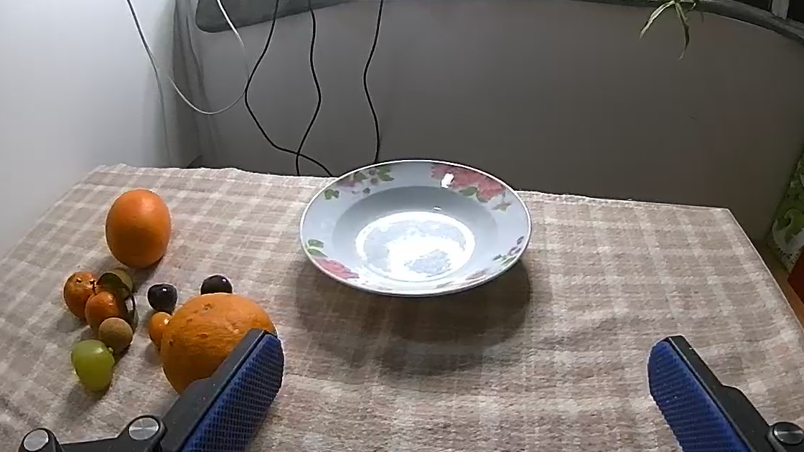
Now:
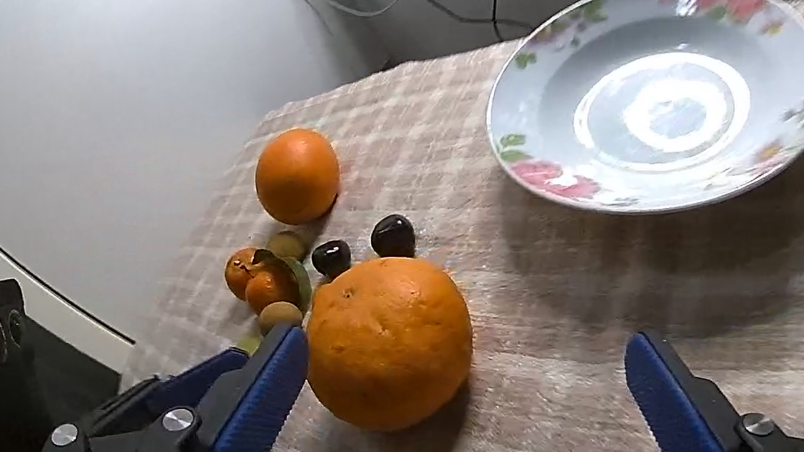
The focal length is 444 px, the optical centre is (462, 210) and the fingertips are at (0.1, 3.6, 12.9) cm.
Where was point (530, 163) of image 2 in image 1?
[325, 259]
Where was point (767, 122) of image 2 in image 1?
[481, 260]
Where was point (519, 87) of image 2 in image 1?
[323, 211]
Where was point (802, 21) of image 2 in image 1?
[527, 204]
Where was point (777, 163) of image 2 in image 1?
[481, 279]
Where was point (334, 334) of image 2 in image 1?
[200, 327]
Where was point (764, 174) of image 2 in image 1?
[472, 284]
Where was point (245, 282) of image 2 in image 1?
[86, 297]
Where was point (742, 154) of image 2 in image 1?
[461, 275]
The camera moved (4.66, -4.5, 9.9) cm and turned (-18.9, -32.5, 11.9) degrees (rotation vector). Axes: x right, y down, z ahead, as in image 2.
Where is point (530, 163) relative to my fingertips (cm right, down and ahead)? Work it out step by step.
Match in image 1: (325, 259)
Lens distortion: too large to triangulate
Depth ≈ 20.3 cm
Right of the camera = (x − centre x) × depth / focal length = (530 − 462) × 20.3 / 444 = 3.1 cm
Down from the camera = (y − centre y) × depth / focal length = (163 − 210) × 20.3 / 444 = -2.1 cm
From the fingertips = (right, down, depth) − fingertips = (3.1, -2.1, 20.3) − (0.1, 3.6, 12.9) = (3.0, -5.7, 7.4) cm
Would the fingertips close on that exact spot? no
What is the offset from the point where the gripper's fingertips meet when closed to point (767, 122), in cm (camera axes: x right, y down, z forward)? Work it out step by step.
Match in image 1: (481, 260)
Lens distortion: too large to triangulate
Depth ≈ 16.0 cm
Right of the camera ≈ 13.5 cm
Down from the camera ≈ -3.9 cm
From the fingertips = (right, down, depth) − fingertips = (13.5, -3.9, 16.0) − (0.1, 3.6, 12.9) = (13.4, -7.5, 3.1) cm
Would the fingertips close on that exact spot? no
